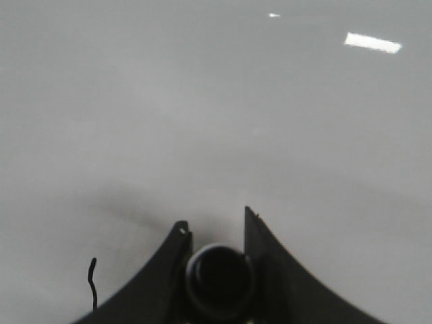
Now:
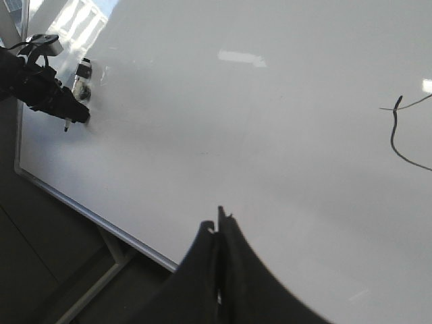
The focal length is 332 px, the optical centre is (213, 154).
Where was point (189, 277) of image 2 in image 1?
on the gripper
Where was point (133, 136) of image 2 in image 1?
out of view
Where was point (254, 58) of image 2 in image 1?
out of view
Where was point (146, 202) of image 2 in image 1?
out of view
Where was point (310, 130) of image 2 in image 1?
out of view
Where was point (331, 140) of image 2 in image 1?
[15, 305]
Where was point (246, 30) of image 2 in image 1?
out of view
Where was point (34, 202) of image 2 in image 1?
out of view
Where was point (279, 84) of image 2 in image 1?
out of view
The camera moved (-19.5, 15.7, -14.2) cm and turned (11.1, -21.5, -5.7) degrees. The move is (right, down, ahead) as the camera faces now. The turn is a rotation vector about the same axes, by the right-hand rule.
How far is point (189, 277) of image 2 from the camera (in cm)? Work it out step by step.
In image 1: it moves with the camera, so can't triangulate
Estimated depth ~ 7.8 cm
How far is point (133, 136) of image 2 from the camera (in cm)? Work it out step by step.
In image 1: out of view, so can't triangulate
Estimated depth ~ 57.1 cm
